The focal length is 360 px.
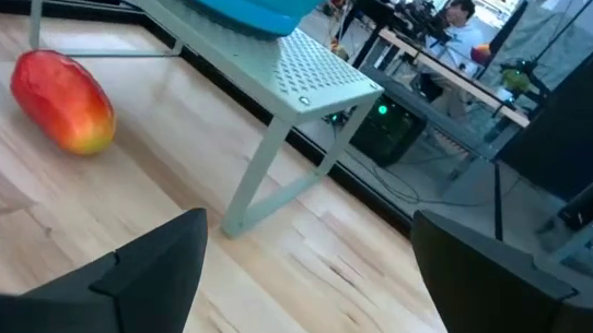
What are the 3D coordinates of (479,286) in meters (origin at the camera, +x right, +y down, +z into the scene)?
(0.039, 0.026, 0.078)

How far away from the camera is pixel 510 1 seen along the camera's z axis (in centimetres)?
379.4

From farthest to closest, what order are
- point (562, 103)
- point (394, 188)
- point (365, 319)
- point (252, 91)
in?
1. point (562, 103)
2. point (394, 188)
3. point (365, 319)
4. point (252, 91)

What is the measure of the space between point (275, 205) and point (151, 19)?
1.323ft

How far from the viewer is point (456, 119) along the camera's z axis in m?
3.07

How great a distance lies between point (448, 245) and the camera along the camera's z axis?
90mm

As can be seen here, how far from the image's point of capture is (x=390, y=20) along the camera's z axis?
2802mm

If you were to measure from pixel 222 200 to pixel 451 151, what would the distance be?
10.715 ft

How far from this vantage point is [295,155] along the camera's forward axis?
1.607 feet

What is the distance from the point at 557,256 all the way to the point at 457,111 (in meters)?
1.41

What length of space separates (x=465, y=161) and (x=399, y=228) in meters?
3.01

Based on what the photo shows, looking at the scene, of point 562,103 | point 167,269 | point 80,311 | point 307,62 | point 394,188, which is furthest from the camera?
point 562,103

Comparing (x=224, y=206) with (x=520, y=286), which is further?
(x=224, y=206)

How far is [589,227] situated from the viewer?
2.86m

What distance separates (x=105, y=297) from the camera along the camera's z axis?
0.183ft

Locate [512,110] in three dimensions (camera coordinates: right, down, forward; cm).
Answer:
(149.6, -38.7, 253.4)

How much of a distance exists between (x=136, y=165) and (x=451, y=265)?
0.30 metres

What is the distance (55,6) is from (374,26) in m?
2.87

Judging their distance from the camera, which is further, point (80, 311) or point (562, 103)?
point (562, 103)

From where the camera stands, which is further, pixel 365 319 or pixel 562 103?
pixel 562 103

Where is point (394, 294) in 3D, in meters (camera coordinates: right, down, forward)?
(0.098, 0.128, 0.362)

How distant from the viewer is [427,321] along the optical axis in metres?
0.35

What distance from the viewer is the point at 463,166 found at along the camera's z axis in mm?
3133
